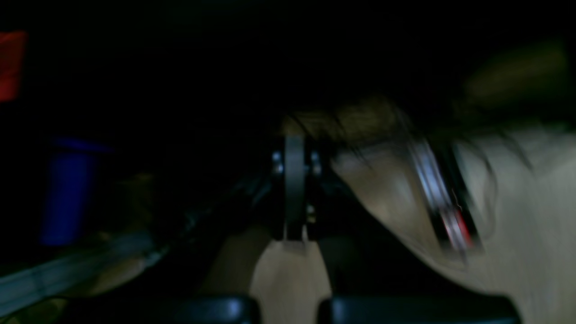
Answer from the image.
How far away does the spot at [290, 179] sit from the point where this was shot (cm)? About 9.3 centimeters
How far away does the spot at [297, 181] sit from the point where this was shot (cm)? About 9.3 centimeters
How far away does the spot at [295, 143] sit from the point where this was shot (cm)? About 9.6 centimeters
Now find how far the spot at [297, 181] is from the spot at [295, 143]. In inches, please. About 0.6 inches
